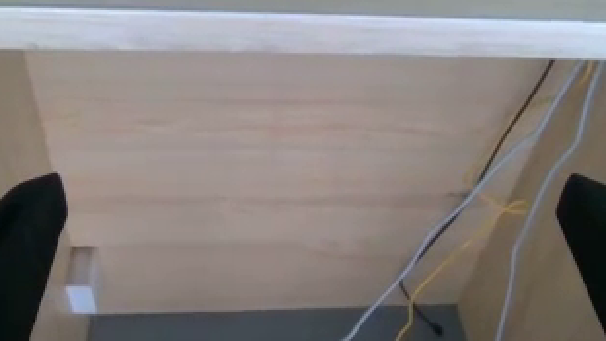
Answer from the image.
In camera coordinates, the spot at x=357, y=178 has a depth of 1039 millimetres.
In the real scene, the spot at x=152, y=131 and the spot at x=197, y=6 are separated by 704 millimetres, point to point.
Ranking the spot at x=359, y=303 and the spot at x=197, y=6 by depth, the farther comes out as the spot at x=359, y=303.
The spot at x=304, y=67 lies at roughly 894 millimetres from the camera.
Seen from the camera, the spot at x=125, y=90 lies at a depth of 873 millimetres.
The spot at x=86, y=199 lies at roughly 1000 millimetres from the camera.
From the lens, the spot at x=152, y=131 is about 926 millimetres away.
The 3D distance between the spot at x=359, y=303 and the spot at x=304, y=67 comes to 572 millimetres.
